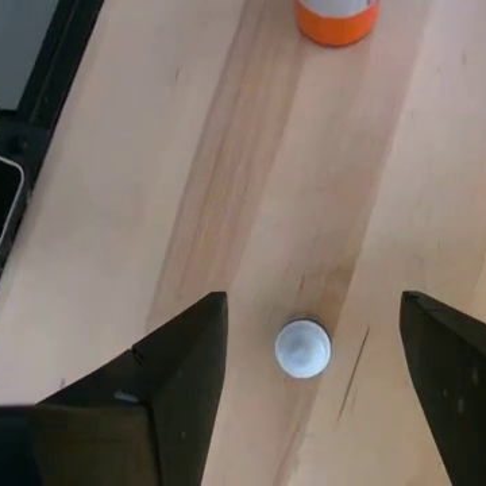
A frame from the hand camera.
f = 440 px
The axial distance from the jaws to the white cap at [303, 343] is 0.8 inches.
For the TCP to aim directly at the white cap at [303, 343], the required in-plane correction is 0.2 inches to the left and 0.8 inches down.
